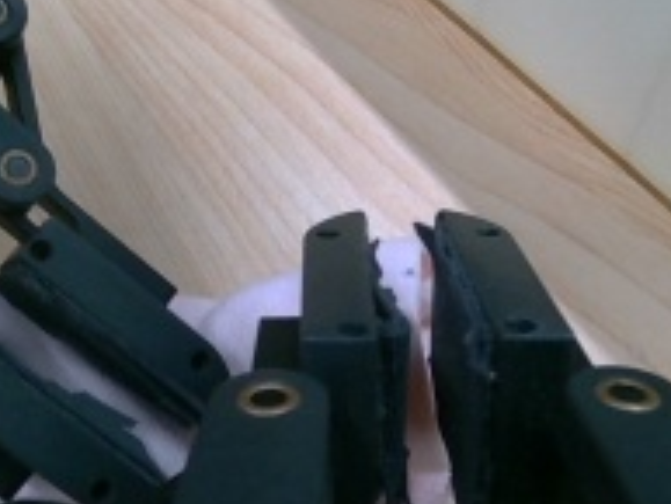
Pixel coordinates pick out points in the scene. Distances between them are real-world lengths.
From the spot at pixel [484, 457] to the spot at pixel [446, 26] it is 17.6 centimetres.
Measured point to point, the spot at pixel [530, 144] and the spot at pixel [359, 345] are 14.1 centimetres apart.
In the real scene, the spot at pixel [613, 185] and the spot at pixel [168, 67] are separated by 12.2 centimetres, point to point.
The distance between the lens and the spot at pixel [613, 185] is 18.6 centimetres.
By my estimate, the spot at pixel [359, 345] is 6.6 centimetres from the camera.
Along the optical axis, the spot at pixel [530, 144] is offset behind the spot at pixel [484, 457] by 12.6 centimetres.
Seen from the camera, the spot at pixel [168, 67] lies at a depth of 20.8 centimetres.
Measured from the camera, the closer of the spot at pixel [67, 363] and the spot at pixel [446, 26] is the spot at pixel [67, 363].
